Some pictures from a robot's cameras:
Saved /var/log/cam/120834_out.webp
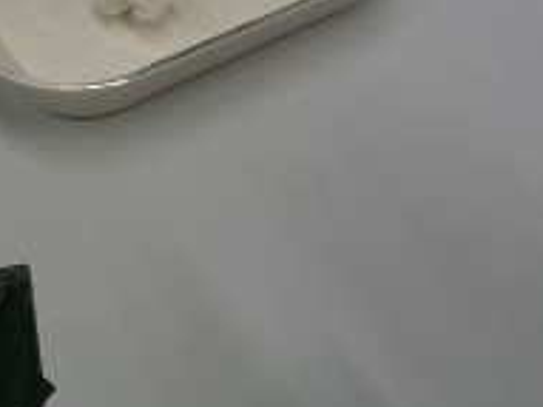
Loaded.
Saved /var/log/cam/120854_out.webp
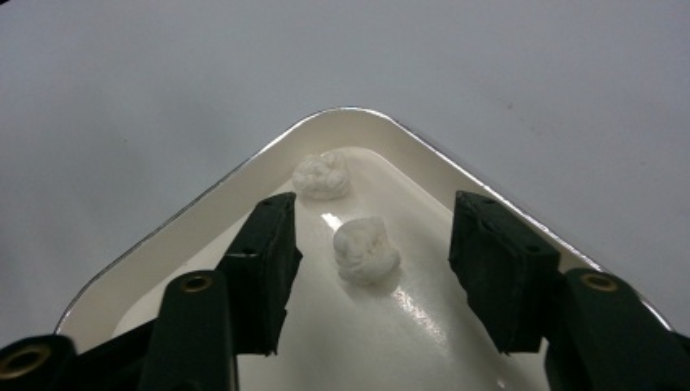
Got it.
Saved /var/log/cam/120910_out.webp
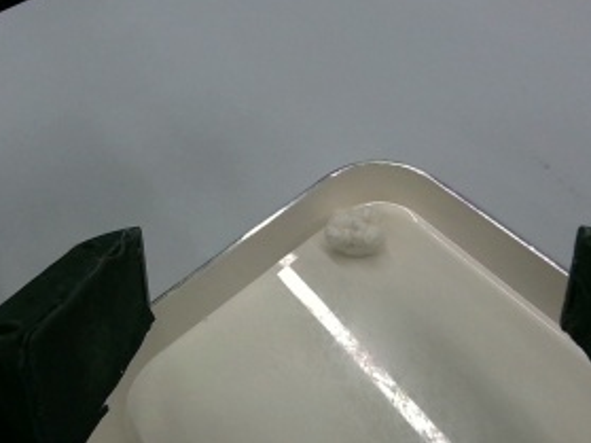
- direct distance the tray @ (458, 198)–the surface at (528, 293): 4.0 cm
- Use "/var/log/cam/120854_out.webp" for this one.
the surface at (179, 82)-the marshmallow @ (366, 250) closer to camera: The marshmallow @ (366, 250)
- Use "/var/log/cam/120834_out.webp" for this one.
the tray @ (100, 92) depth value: 16.6 cm
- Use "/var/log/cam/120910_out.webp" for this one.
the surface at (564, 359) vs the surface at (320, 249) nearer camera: The surface at (564, 359)
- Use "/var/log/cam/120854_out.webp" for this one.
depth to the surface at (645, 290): 11.0 cm
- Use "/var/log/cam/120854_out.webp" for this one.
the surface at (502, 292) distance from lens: 7.4 cm
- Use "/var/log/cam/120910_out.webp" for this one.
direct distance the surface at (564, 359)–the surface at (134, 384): 14.6 cm
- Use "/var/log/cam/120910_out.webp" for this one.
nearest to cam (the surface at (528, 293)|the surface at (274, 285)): The surface at (528, 293)
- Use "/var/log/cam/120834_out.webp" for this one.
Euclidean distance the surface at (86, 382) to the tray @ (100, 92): 7.5 cm
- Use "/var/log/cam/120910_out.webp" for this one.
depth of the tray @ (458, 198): 16.5 cm
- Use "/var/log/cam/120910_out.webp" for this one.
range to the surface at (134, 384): 16.7 cm
